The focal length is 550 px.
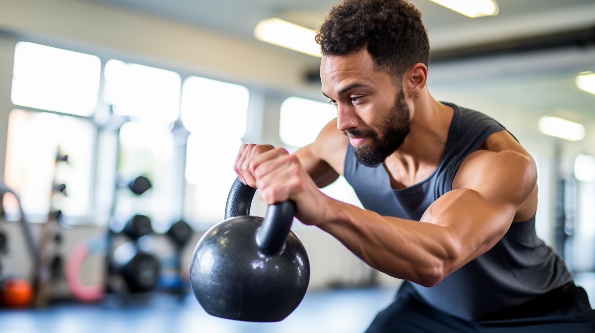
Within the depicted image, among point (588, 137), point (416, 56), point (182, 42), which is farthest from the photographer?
point (182, 42)

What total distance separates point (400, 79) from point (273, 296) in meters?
0.65

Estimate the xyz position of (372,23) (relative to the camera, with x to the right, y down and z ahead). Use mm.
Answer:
(178, -342, 1317)

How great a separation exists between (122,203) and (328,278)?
2734mm

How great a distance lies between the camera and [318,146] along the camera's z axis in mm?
1921

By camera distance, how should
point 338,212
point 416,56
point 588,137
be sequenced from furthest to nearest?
point 588,137, point 416,56, point 338,212

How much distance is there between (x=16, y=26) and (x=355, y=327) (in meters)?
3.83

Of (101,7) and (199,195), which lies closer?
(101,7)

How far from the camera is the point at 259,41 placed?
636cm

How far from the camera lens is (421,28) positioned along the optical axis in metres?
1.47

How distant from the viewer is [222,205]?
6699mm

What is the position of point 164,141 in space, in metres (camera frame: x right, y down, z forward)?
(-1.43, -0.27, 5.95)

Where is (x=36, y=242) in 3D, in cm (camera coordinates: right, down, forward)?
(-236, 69, 497)

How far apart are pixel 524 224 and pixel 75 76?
189 inches

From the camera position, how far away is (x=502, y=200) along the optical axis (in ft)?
3.96

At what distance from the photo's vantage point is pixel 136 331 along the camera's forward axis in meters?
3.88

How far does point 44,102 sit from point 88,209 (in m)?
1.12

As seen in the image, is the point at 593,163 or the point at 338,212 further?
the point at 593,163

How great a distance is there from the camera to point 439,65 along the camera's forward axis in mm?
5746

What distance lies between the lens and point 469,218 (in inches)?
43.9

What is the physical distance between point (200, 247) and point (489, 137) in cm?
81

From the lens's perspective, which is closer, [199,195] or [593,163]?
[593,163]

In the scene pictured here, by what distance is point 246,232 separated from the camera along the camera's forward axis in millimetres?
1075
